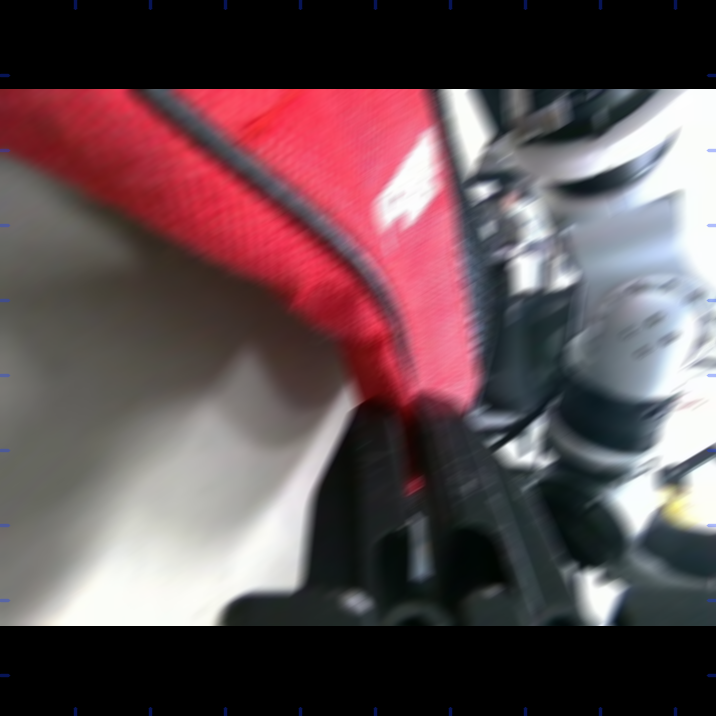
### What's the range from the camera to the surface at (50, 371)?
About 0.093 m

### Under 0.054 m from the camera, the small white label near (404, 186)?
No

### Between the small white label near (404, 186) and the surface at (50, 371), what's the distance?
About 0.100 m

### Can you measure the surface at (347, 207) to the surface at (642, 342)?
About 0.186 m

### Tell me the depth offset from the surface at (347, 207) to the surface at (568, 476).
About 0.190 m

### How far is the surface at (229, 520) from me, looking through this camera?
About 0.144 m

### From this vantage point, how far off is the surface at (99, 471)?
About 0.105 m

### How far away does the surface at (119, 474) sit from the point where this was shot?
About 0.110 m

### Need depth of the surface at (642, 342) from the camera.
About 0.196 m

